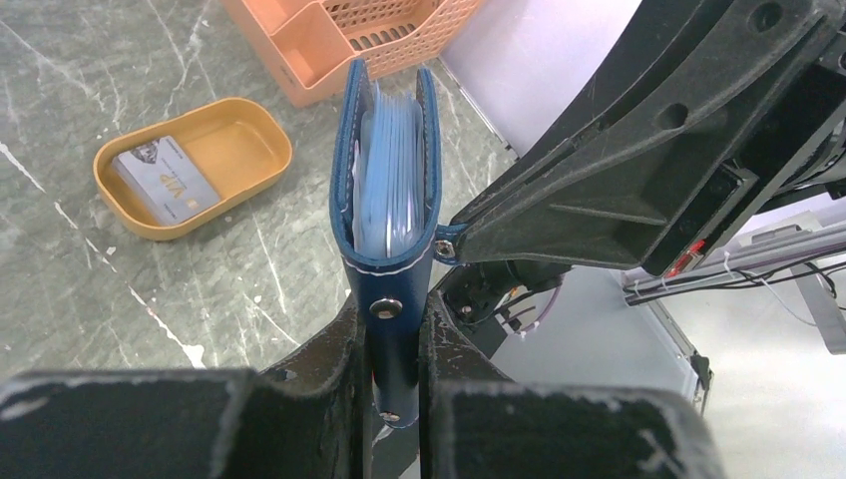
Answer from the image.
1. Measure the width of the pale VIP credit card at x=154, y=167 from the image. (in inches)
From the image, the width of the pale VIP credit card at x=154, y=167 is estimated at 2.4 in.
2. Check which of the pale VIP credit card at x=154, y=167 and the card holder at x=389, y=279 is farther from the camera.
Comparing the card holder at x=389, y=279 and the pale VIP credit card at x=154, y=167, the more distant object is the pale VIP credit card.
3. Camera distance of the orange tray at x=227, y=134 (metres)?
From where the picture was taken, the orange tray at x=227, y=134 is about 0.501 m away.
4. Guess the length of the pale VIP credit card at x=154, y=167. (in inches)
Measured along its longest side, the pale VIP credit card at x=154, y=167 is about 3.4 in.
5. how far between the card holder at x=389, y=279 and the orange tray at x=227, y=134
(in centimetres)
The vector from the card holder at x=389, y=279 to the orange tray at x=227, y=134 has a length of 49.0 cm.
